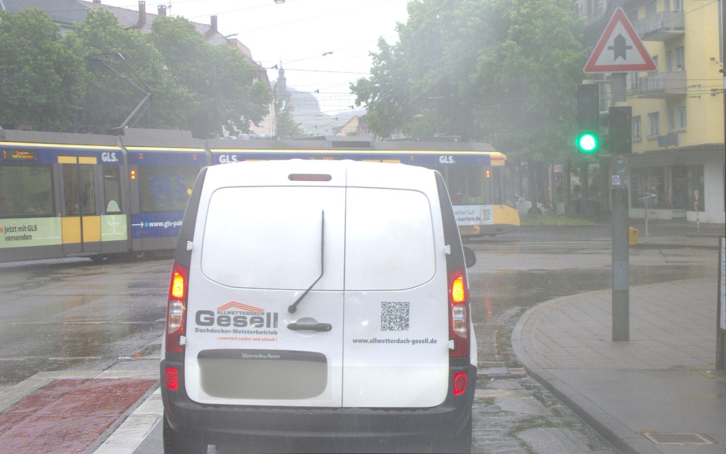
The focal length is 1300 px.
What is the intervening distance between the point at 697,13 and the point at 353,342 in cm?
624

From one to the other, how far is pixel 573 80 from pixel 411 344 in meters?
57.5

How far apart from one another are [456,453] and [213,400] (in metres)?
1.32

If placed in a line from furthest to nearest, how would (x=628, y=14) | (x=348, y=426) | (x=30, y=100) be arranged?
(x=30, y=100)
(x=628, y=14)
(x=348, y=426)

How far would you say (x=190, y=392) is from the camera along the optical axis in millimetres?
6776

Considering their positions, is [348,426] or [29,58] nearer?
[348,426]

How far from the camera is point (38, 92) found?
76.5 m

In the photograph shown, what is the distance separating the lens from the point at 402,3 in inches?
266

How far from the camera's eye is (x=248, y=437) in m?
6.77

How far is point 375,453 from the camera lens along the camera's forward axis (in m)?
6.79

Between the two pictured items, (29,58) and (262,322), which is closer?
(262,322)

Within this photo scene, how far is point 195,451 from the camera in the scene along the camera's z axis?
6.77m

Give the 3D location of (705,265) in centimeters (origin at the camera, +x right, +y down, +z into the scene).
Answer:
(313, 39, 1174)

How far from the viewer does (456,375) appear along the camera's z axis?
6.84 meters

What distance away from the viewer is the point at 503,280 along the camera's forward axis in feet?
22.5

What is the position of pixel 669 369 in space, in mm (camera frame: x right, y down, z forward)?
(2963, 1401, 12423)

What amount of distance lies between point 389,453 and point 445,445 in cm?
31

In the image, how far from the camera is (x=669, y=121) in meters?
11.8

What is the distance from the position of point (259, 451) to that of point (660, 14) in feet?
22.0

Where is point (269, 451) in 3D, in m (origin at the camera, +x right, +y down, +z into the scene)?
(-0.48, 1.18, 6.75)

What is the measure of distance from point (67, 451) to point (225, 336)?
3.35ft

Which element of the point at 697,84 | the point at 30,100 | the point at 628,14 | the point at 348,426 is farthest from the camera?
the point at 30,100

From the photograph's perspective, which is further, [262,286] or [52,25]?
[52,25]
